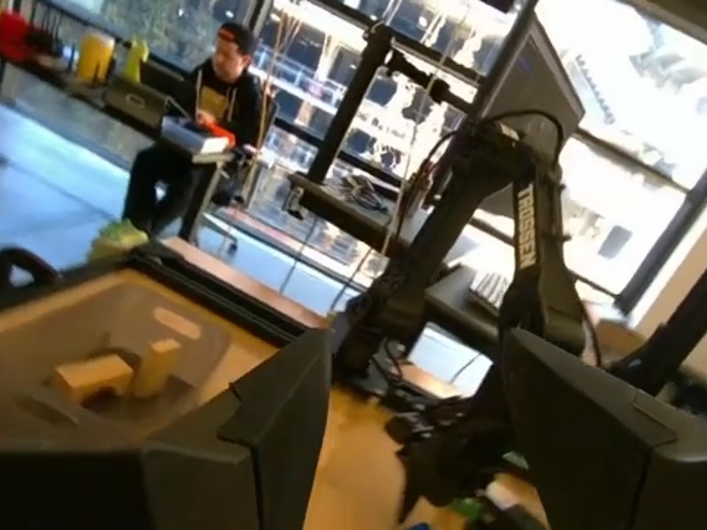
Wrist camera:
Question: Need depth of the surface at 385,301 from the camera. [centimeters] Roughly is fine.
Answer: 67

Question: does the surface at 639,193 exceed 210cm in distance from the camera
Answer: Yes.

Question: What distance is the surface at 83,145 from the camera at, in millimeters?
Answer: 3561

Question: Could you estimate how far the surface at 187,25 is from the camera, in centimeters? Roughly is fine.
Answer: 336

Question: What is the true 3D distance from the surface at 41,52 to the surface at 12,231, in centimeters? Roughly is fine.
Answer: 85

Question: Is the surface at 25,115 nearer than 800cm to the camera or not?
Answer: Yes.

